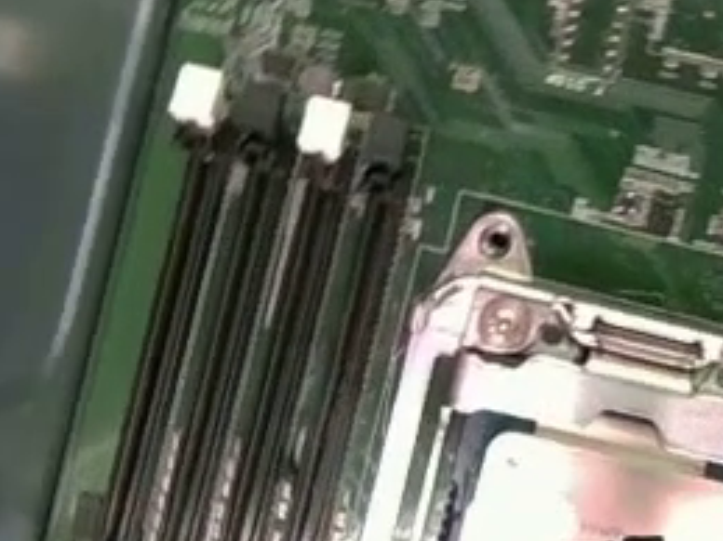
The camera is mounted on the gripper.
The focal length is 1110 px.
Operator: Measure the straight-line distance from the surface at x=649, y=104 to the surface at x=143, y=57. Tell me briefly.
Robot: About 8.4 centimeters.
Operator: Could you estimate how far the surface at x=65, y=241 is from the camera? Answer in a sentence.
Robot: I'd estimate 18.6 centimeters.
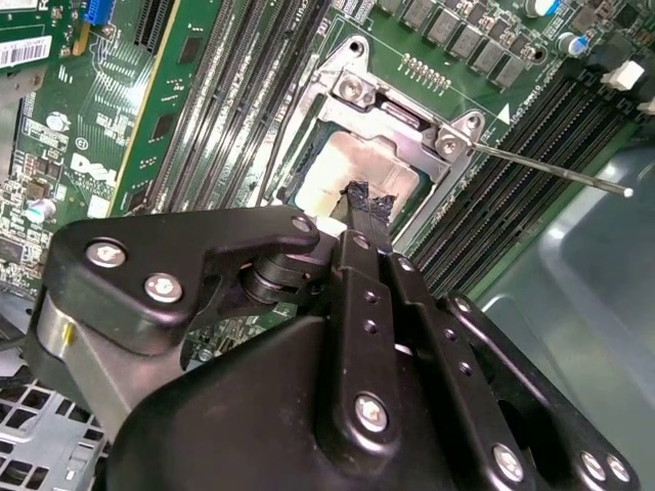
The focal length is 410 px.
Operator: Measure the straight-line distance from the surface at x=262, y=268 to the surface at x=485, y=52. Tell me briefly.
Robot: About 11.3 centimeters.
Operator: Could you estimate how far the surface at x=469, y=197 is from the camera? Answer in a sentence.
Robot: I'd estimate 18.1 centimeters.
